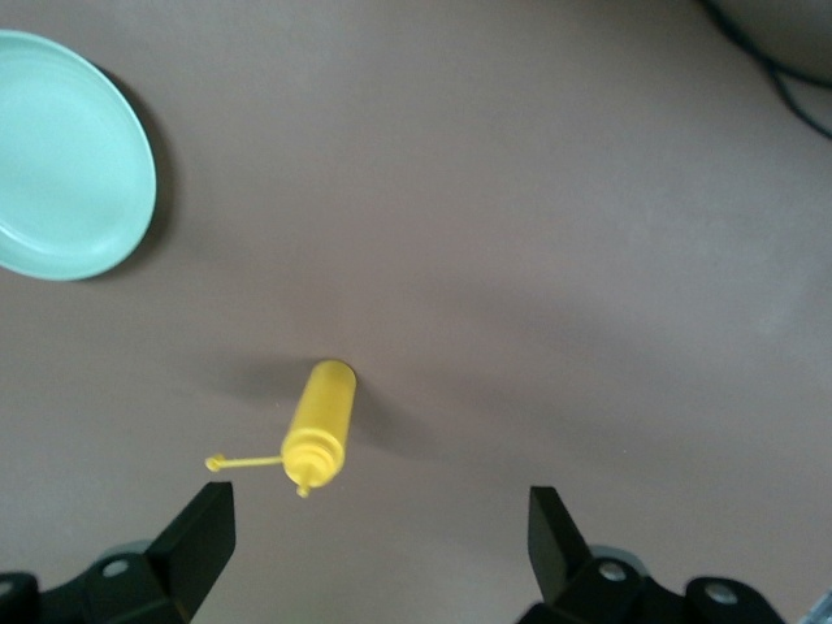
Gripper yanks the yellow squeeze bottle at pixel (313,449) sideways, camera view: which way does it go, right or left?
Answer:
right
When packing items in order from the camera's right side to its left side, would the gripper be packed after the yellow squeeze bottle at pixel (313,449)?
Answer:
no
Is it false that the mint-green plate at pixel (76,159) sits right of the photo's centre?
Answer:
yes
